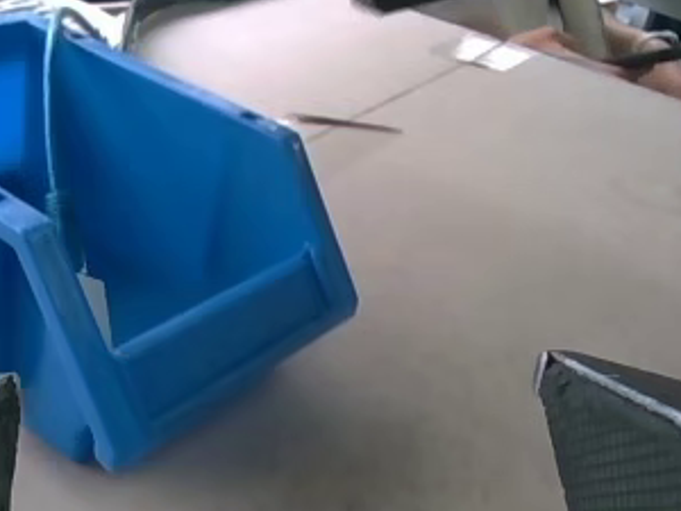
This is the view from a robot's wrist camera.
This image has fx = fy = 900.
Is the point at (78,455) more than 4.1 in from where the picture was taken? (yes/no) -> Yes.
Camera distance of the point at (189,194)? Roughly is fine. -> Roughly 0.31 m.
